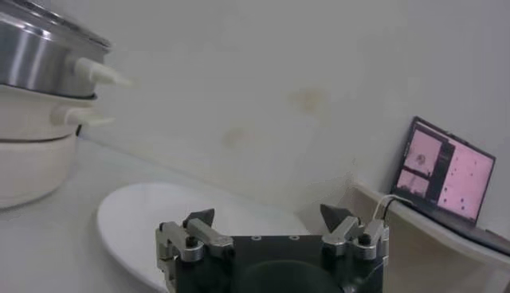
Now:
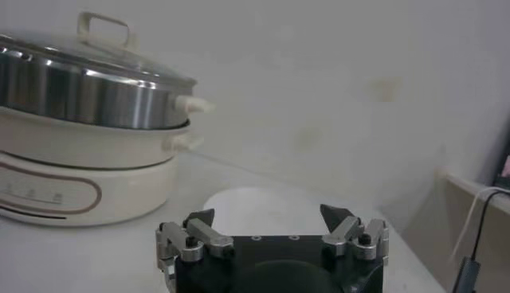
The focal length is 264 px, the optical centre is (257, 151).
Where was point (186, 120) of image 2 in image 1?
[92, 94]
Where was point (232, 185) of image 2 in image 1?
[146, 180]
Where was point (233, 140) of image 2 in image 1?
[152, 133]
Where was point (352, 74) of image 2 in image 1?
[282, 80]
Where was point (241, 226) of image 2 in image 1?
[151, 224]
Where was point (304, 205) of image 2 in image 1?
[224, 206]
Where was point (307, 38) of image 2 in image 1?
[241, 37]
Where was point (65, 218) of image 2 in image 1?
out of view
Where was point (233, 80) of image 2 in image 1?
[159, 68]
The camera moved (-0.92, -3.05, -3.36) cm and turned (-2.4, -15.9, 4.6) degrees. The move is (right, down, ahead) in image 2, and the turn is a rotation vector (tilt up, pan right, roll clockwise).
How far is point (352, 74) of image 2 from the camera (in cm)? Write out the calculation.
Same point in image 1: (282, 80)
Lens distortion: small
Without the rotation = (282, 80) rotated by (2.4, 15.9, -4.6) degrees = (354, 58)
Shift in y = 58 - 74 = -16 px
Pixels from centre = 58 - 151 = -93 px
Depth = (focal length * move down - pixels from centre * move ahead) / shift = (264 * (-3.05) - (-93) * (-3.36)) / (-16) = (-805.2 - 312.48) / (-16) = -1117.68 / (-16) = 69.9 cm
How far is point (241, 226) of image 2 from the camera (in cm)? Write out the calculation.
Same point in image 1: (151, 224)
Lens distortion: small
Without the rotation = (151, 224) rotated by (2.4, 15.9, -4.6) degrees = (235, 213)
Shift in y = 213 - 226 = -13 px
Pixels from centre = 213 - 151 = 62 px
Depth = (focal length * move down - pixels from centre * move ahead) / shift = (264 * (-3.05) - 62 * (-3.36)) / (-13) = (-805.2 - (-208.32)) / (-13) = -596.88 / (-13) = 45.9 cm
